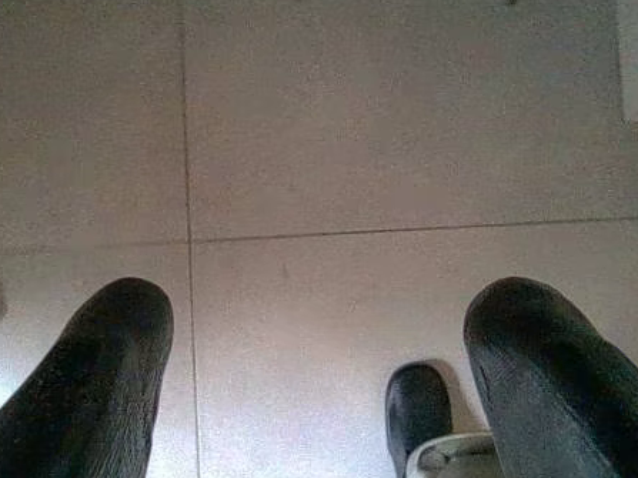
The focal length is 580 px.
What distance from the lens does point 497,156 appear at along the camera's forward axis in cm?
65.8

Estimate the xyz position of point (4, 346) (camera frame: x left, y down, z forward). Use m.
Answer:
(0.361, 0.123, 0.638)

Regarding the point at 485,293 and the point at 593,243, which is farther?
the point at 593,243

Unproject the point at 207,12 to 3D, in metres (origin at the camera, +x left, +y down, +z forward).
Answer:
(0.128, -0.259, 0.673)

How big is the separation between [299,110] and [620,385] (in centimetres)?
61.6

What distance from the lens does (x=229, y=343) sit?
25.10 inches

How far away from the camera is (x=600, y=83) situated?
66.7 centimetres

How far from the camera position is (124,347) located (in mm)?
76

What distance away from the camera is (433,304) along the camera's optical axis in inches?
25.21

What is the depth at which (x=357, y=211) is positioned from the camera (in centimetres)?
65.1

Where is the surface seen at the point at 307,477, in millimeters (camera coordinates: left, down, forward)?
(13, 261, 622)

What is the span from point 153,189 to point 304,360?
25.8 centimetres

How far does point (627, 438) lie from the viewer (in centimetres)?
6.3

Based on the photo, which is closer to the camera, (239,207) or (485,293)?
(485,293)

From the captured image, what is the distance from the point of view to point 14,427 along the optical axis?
0.06 meters

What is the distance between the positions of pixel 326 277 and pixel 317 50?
0.838 ft

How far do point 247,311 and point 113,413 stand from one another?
580 mm

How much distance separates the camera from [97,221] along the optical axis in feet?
2.14

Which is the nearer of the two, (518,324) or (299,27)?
(518,324)

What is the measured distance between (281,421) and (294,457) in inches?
1.63
